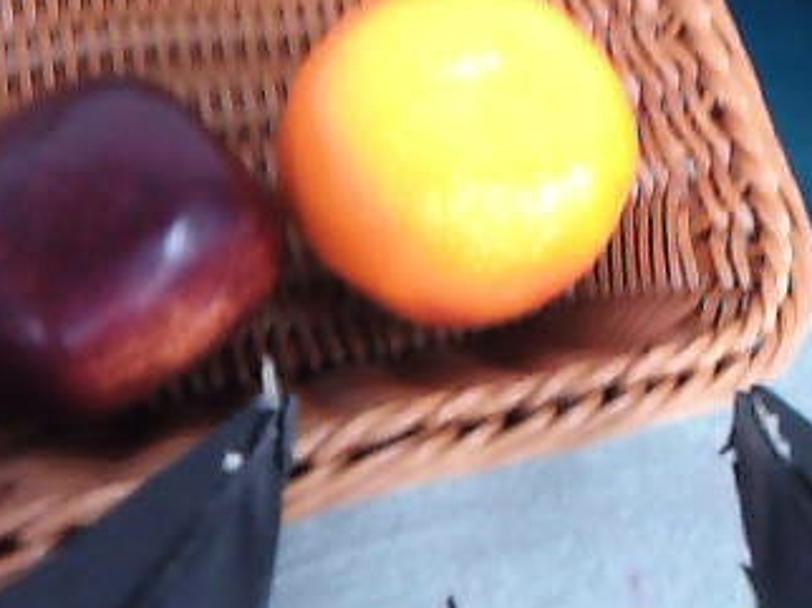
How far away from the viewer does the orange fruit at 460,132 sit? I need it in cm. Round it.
Depth: 23 cm.
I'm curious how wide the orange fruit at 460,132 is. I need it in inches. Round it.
I'd put it at 3 in.
